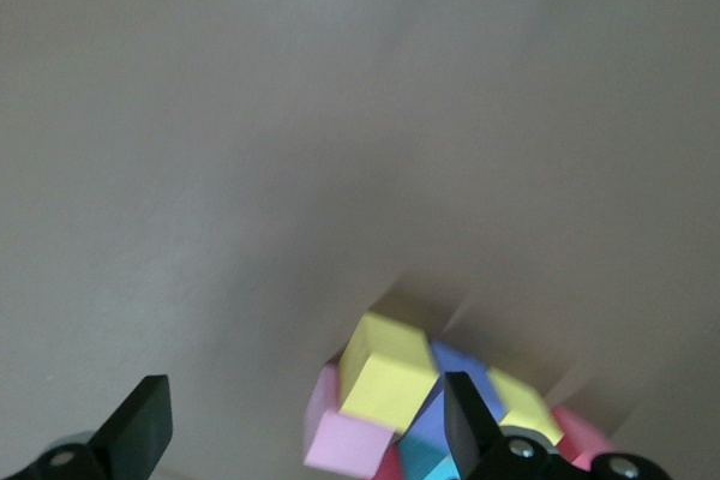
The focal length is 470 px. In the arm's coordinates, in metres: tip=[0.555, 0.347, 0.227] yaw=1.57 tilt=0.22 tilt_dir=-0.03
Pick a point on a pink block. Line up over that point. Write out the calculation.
Pink block: at (345, 445)
Where the gripper would land: (324, 189)
Gap right in the image ≈ 0.015 m
Gap up in the image ≈ -0.204 m
Image right, in the arm's axes = (cos(yaw), sin(yaw)) = (cos(1.57), sin(1.57)) = (0.001, 1.000)
Image up, in the arm's axes = (-sin(yaw), cos(yaw)) = (-1.000, 0.001)
Move = gap right × image right + gap up × image up = 0.015 × (0.001, 1.000) + (-0.204) × (-1.000, 0.001) = (0.204, 0.015) m
Goal = tip + move = (0.555, 0.347) + (0.204, 0.015) = (0.759, 0.362) m
Length of the move = √(0.204² + 0.015²) = 0.205 m
Lined up already (within 0.02 m)? 0.205 ≥ 0.02, so no
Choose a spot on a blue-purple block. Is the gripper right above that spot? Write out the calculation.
Blue-purple block: at (427, 427)
Where the gripper would land: (324, 189)
Gap right in the image ≈ 0.083 m
Gap up in the image ≈ -0.189 m
Image right, in the arm's axes = (cos(yaw), sin(yaw)) = (cos(1.57), sin(1.57)) = (0.001, 1.000)
Image up, in the arm's axes = (-sin(yaw), cos(yaw)) = (-1.000, 0.001)
Move = gap right × image right + gap up × image up = 0.083 × (0.001, 1.000) + (-0.189) × (-1.000, 0.001) = (0.189, 0.083) m
Goal = tip + move = (0.555, 0.347) + (0.189, 0.083) = (0.744, 0.430) m
Length of the move = √(0.189² + 0.083²) = 0.206 m
Lined up (within 0.02 m)? 0.206 ≥ 0.02, so no
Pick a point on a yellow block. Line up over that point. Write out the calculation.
Yellow block: at (388, 371)
Where the gripper would land: (324, 189)
Gap right in the image ≈ 0.049 m
Gap up in the image ≈ -0.128 m
Image right, in the arm's axes = (cos(yaw), sin(yaw)) = (cos(1.57), sin(1.57)) = (0.001, 1.000)
Image up, in the arm's axes = (-sin(yaw), cos(yaw)) = (-1.000, 0.001)
Move = gap right × image right + gap up × image up = 0.049 × (0.001, 1.000) + (-0.128) × (-1.000, 0.001) = (0.128, 0.049) m
Goal = tip + move = (0.555, 0.347) + (0.128, 0.049) = (0.683, 0.396) m
Length of the move = √(0.128² + 0.049²) = 0.137 m
Lined up already (within 0.02 m)? 0.137 ≥ 0.02, so no
